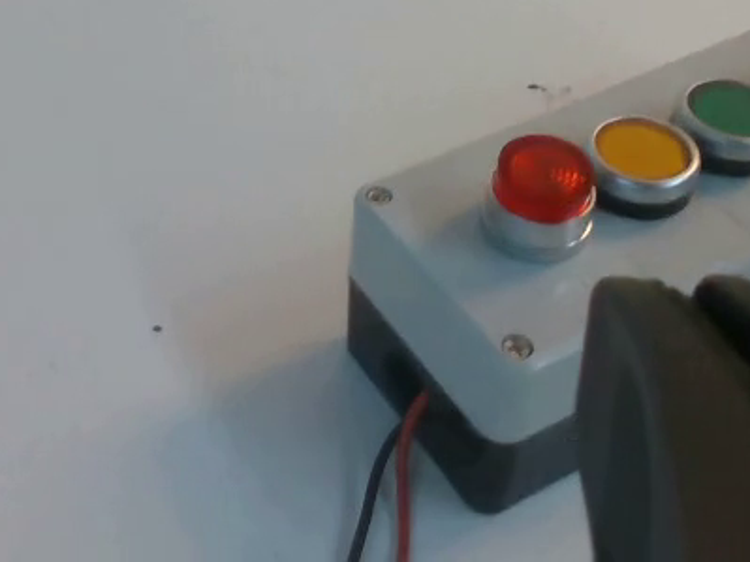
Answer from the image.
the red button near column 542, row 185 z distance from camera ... 28 cm.
